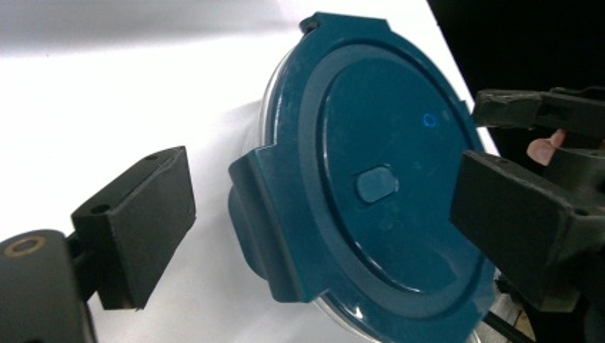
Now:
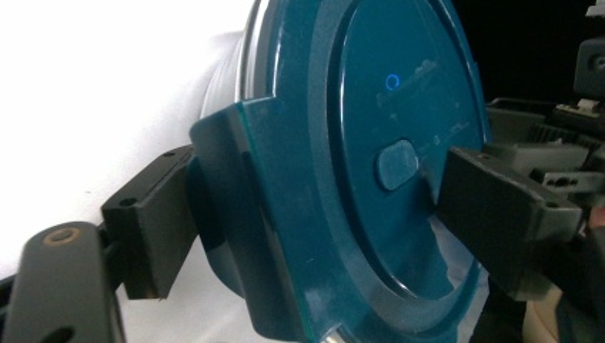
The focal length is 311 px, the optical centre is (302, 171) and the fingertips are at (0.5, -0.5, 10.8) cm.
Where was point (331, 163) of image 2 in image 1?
[320, 185]
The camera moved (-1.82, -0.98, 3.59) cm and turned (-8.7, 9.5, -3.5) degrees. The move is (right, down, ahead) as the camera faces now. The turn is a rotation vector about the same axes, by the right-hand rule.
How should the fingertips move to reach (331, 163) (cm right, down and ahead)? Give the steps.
Same point in image 1: (320, 185)
Lens distortion: small
Without the rotation = (320, 185) rotated by (8.7, -9.5, 3.5) degrees = (269, 137)
Disparity in x = 269 − 331 = -62 px
Pixels from centre = 269 − 302 = -33 px
Depth = (focal length × move right − pixels from centre × move ahead) ÷ disparity = (311 × (-1.82) − (-33) × 3.59) ÷ (-62) = (-566.02 − (-118.47)) ÷ (-62) = -447.55 ÷ (-62) = 7.2 cm
Right of the camera = (x − centre x) × depth ÷ focal length = (331 − 302) × 7.2 ÷ 311 = 0.7 cm
Down from the camera = (y − centre y) × depth ÷ focal length = (163 − 171) × 7.2 ÷ 311 = -0.2 cm
Offset = (right, down, depth) − fingertips = (0.7, -0.2, 7.2) − (0.5, -0.5, 10.8) = (0.2, 0.3, -3.6) cm
If I closed now, would that point be between the fingertips? maybe
